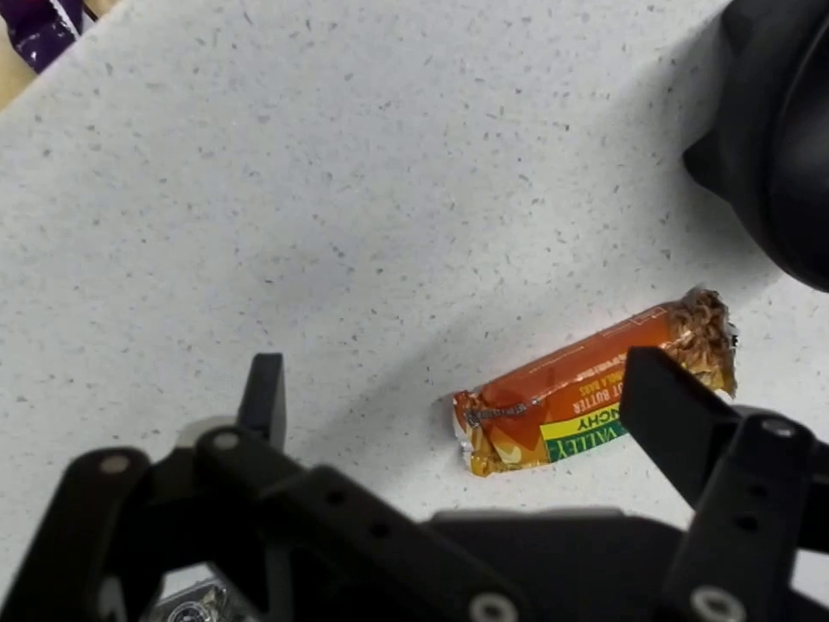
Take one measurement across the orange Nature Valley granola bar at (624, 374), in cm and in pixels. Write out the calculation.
True size ≈ 12.5 cm
Edges: (458, 437), (737, 333)
Apparent size = √((737 - 458)² + (437 - 333)²) = 298 px
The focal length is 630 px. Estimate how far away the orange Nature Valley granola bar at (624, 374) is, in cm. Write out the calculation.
Distance from the camera = focal length · true size / apparent size = 630 · 12.5 / 298 = 26.4 cm
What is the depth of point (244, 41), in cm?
20.3
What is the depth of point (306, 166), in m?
0.223
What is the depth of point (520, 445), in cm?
26.6
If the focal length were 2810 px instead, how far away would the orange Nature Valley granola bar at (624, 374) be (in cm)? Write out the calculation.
Distance from the camera = focal length · true size / apparent size = 2810 · 12.5 / 298 = 117.9 cm
